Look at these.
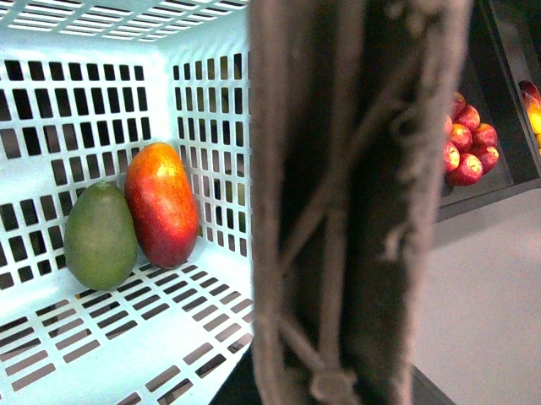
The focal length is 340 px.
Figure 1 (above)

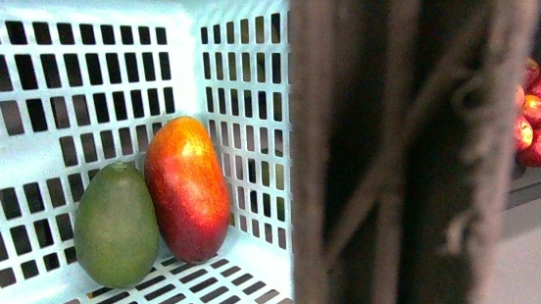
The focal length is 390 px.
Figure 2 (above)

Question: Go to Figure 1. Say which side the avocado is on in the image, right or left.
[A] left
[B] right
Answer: [A] left

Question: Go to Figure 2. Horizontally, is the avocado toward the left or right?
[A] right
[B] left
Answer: [B] left

